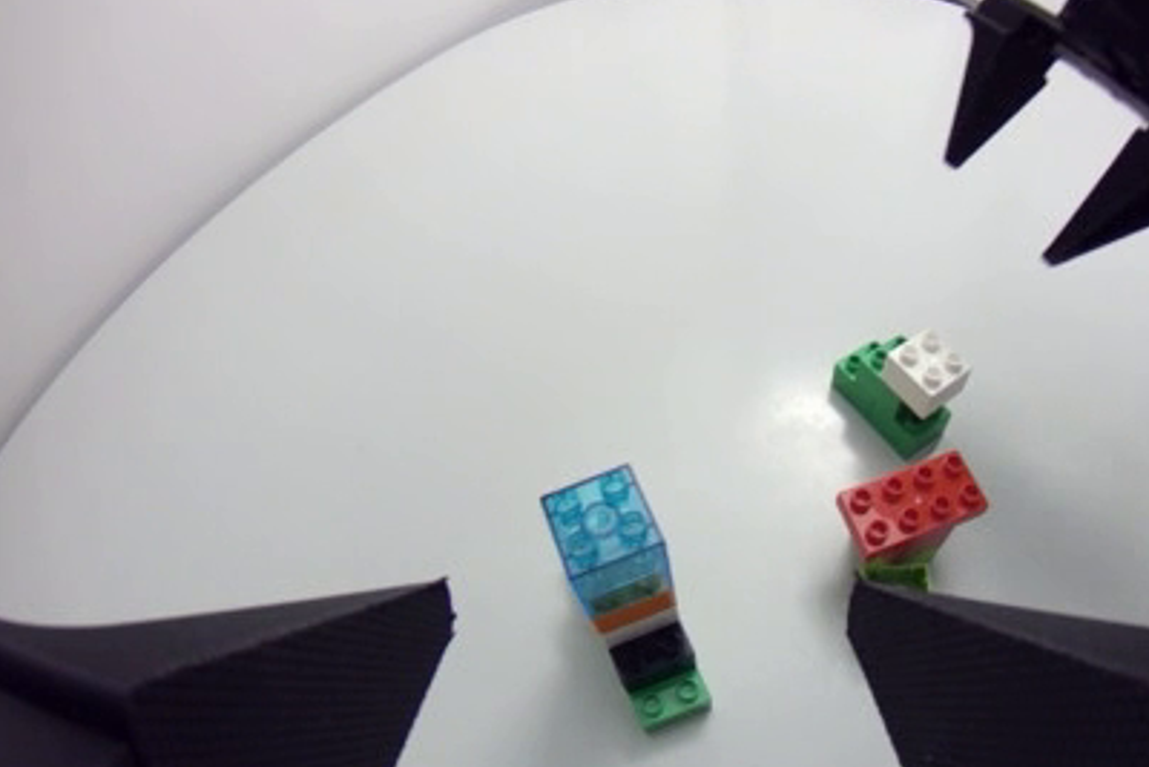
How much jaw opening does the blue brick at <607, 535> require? Something like 2.9 centimetres.
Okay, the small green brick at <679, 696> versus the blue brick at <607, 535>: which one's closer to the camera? The blue brick is the nearer one.
